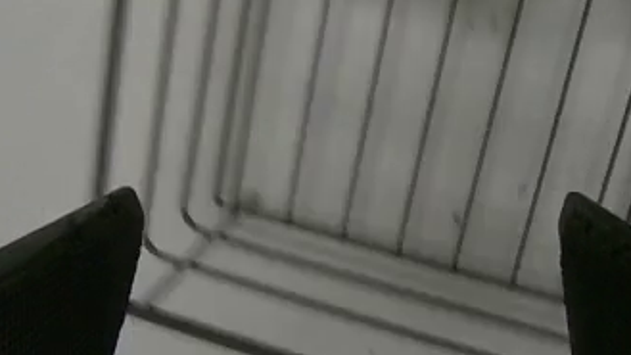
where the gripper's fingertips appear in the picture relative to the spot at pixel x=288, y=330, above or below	above
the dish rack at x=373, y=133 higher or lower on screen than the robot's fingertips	higher
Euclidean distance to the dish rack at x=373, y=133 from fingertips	25.3cm
